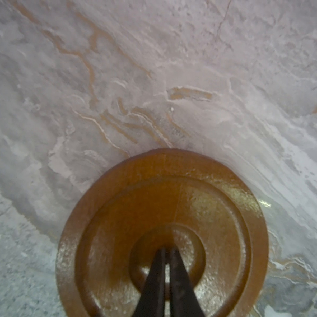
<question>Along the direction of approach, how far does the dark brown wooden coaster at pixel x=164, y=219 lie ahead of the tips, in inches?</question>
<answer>0.3</answer>
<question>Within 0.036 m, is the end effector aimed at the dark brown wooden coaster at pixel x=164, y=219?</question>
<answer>Yes</answer>
